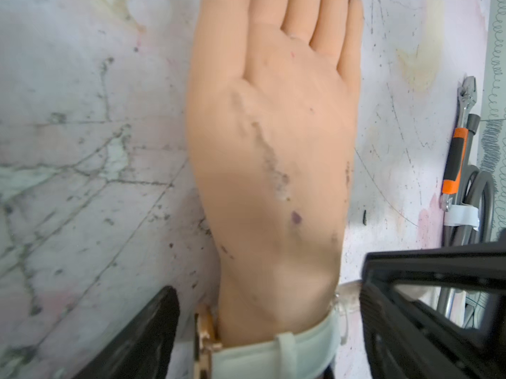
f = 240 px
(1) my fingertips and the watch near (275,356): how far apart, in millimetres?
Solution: The fingertips are 19 mm from the watch near (275,356).
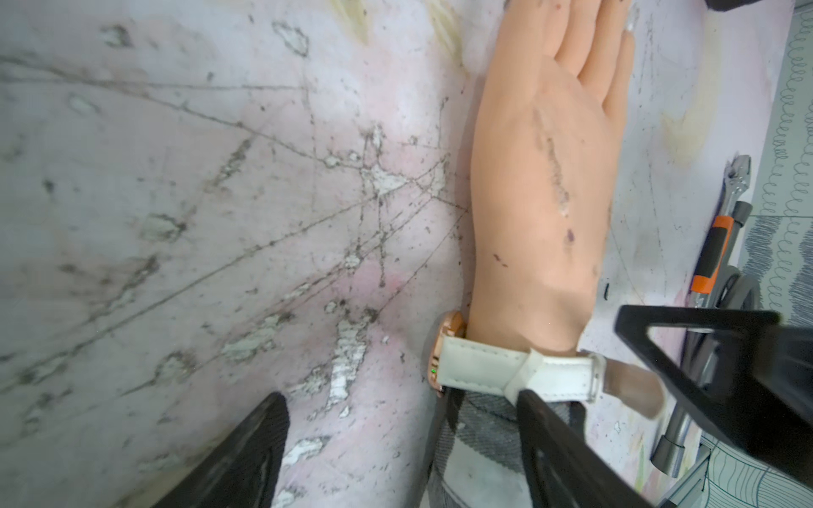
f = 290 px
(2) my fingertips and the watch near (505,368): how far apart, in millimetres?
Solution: The fingertips are 42 mm from the watch near (505,368).
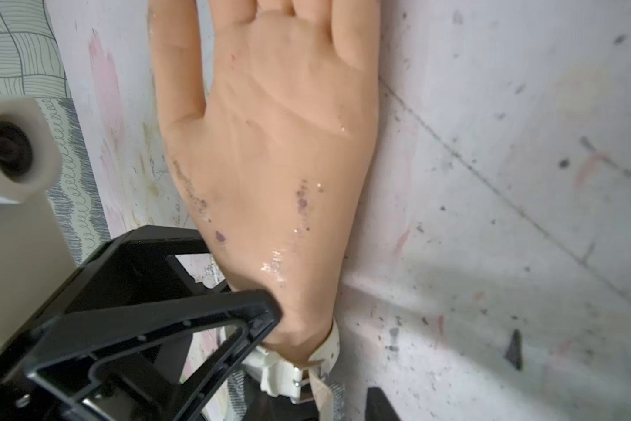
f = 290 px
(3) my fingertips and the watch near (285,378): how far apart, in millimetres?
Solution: The fingertips are 37 mm from the watch near (285,378).
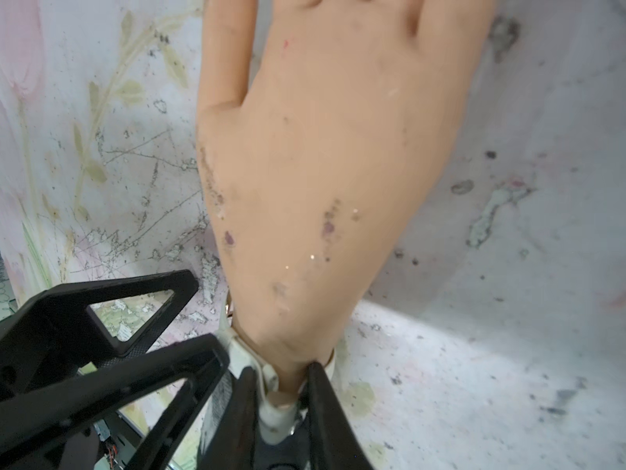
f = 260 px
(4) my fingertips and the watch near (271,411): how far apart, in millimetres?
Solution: The fingertips are 10 mm from the watch near (271,411).
